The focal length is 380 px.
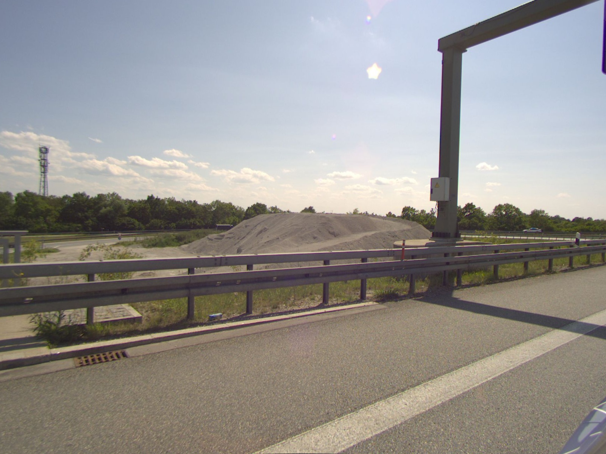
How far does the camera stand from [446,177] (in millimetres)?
12047

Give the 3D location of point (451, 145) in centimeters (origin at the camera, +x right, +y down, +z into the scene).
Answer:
(485, -258, 1223)

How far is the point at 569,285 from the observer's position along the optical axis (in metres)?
9.38

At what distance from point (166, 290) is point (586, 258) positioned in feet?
104

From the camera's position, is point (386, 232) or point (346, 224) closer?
point (386, 232)

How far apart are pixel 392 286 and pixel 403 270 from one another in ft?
4.91

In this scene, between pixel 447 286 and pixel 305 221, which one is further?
pixel 305 221

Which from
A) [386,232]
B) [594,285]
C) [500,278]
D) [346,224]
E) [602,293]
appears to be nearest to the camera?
[602,293]

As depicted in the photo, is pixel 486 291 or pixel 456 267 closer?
pixel 486 291

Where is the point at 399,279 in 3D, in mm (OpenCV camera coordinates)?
(2804, 1486, 10990)

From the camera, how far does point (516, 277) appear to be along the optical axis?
36.1 ft

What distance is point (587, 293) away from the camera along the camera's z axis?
8160 mm

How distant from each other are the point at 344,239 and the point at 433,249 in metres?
50.9

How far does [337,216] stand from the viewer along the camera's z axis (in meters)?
68.0

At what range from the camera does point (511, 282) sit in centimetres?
964

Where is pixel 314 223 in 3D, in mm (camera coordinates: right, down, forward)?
(2003, -606, 65170)

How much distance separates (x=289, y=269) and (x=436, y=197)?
7.69 m

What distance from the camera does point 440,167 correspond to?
12.5 m

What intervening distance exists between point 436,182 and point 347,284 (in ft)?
16.1

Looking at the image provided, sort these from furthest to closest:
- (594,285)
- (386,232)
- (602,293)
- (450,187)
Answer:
(386,232) > (450,187) > (594,285) > (602,293)

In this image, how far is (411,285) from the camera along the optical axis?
8.99m

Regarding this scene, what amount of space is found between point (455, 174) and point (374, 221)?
202 ft

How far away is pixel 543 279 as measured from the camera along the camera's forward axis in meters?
10.4
